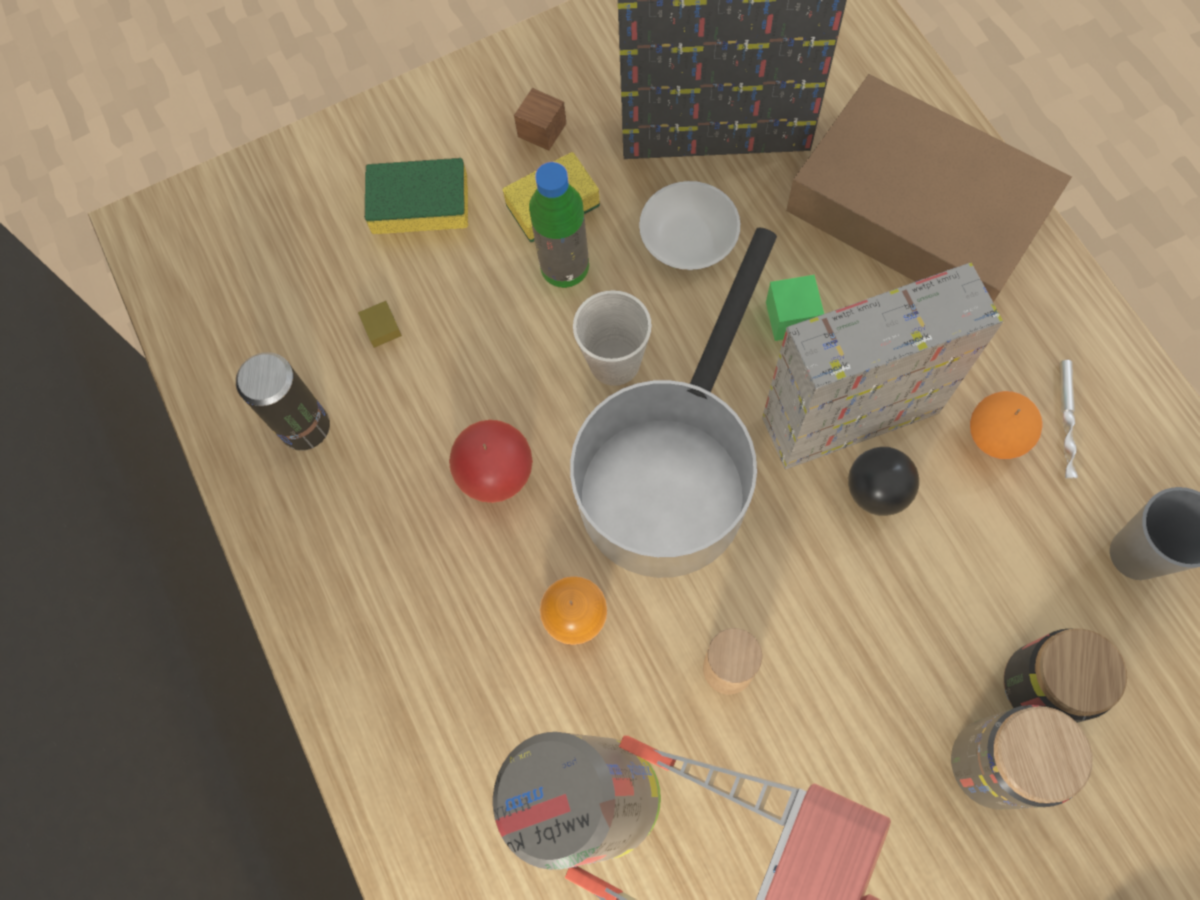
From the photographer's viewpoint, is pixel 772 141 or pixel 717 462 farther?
pixel 772 141

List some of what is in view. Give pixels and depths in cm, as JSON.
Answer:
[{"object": "bottle", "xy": [559, 227], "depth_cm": 105.1}, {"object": "cup", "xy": [1165, 531], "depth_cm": 102.7}]

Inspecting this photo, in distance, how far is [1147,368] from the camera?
110.7 centimetres

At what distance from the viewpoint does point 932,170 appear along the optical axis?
1122mm

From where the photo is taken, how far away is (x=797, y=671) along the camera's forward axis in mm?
1023

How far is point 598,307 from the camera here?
108.0 cm

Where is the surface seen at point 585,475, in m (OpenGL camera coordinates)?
(-0.014, -0.025, -1.091)

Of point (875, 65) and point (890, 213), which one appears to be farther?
point (875, 65)

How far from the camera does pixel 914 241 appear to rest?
1.10m

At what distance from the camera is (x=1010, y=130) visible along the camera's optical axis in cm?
204.5

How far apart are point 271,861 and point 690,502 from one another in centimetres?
53.0

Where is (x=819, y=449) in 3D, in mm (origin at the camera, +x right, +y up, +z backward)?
(214, 0, -1063)

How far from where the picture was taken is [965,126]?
1138 millimetres

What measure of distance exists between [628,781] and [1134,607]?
58.8 centimetres

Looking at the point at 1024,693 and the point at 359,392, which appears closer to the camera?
the point at 1024,693

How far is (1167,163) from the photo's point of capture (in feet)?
6.59

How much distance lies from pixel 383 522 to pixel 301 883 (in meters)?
0.37

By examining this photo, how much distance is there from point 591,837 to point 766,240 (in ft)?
1.95
